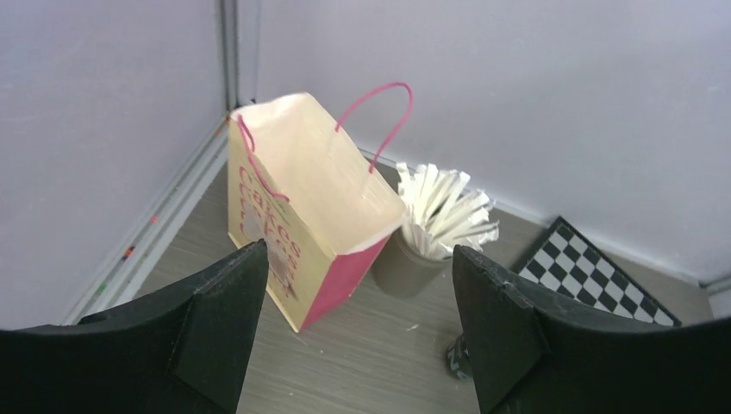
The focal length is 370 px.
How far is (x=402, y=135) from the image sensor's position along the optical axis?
2.583 ft

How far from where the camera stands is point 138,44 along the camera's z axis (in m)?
0.467

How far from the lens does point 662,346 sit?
0.046m

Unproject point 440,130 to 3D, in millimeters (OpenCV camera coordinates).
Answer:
(153, -159, 751)

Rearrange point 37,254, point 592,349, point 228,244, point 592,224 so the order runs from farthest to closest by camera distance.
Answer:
point 592,224 > point 228,244 > point 37,254 > point 592,349

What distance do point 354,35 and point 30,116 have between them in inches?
18.49

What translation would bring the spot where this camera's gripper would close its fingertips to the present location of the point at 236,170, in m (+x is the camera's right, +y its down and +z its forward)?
(-0.161, -0.068, 0.324)

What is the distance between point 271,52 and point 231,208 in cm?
33.6

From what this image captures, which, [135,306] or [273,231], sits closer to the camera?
[135,306]

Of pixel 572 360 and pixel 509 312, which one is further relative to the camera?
pixel 509 312

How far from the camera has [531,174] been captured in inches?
30.54

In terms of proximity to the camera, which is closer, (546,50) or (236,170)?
(236,170)

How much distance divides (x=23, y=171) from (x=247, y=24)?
438 millimetres

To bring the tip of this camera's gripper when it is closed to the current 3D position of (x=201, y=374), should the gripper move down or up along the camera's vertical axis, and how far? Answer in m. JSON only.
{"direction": "down", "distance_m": 0.023}

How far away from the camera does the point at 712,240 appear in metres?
0.785

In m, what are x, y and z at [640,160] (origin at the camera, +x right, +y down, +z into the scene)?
(0.512, -0.090, 0.685)

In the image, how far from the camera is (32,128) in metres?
0.369

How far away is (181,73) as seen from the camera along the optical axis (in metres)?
0.585

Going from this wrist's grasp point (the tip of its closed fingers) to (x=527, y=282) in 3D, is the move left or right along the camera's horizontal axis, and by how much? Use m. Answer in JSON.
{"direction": "right", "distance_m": 0.048}

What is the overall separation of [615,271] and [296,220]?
0.745 m

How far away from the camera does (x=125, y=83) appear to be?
472 mm

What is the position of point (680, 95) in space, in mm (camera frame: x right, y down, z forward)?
(498, -180, 581)

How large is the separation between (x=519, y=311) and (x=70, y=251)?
0.594 metres

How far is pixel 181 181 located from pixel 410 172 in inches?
18.37

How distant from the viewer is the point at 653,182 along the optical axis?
71.4 centimetres

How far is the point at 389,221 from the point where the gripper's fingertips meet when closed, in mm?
298

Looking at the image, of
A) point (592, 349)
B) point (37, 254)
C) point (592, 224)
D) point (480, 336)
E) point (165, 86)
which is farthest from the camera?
point (592, 224)
